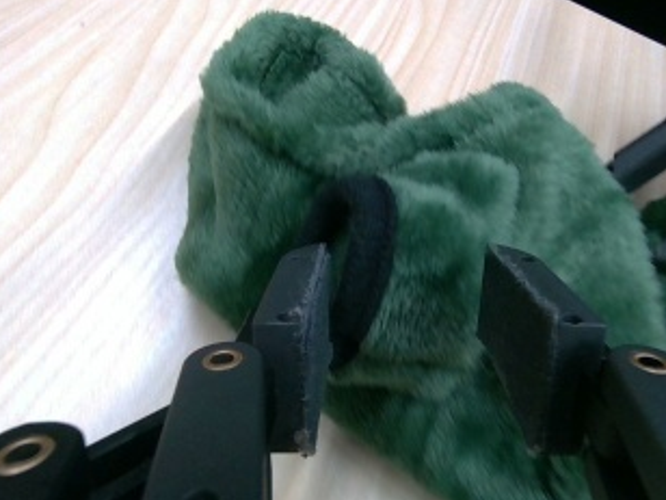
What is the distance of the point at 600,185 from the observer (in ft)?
0.492

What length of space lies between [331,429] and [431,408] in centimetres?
3.4

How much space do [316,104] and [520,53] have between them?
0.178m

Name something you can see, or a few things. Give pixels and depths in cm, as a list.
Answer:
- black-trimmed cuff (368,247): 9.8 cm

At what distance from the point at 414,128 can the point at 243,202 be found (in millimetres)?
58

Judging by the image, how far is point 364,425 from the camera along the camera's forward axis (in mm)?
145

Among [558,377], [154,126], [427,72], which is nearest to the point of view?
[558,377]

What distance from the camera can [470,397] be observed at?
0.431ft

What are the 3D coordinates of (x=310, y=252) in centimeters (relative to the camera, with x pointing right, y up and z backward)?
(-0.5, 0.0, -9.9)

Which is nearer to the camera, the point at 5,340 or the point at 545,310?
the point at 545,310

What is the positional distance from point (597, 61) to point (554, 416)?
0.925 feet

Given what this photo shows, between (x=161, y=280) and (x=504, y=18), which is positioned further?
(x=504, y=18)

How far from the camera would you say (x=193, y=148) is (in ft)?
0.565

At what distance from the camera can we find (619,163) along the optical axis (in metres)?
0.185

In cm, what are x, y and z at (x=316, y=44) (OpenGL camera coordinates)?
(-0.5, 6.9, -15.9)

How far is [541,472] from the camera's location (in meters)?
0.129

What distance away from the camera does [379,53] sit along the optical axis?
24.4 cm

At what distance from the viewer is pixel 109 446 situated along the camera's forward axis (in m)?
0.064
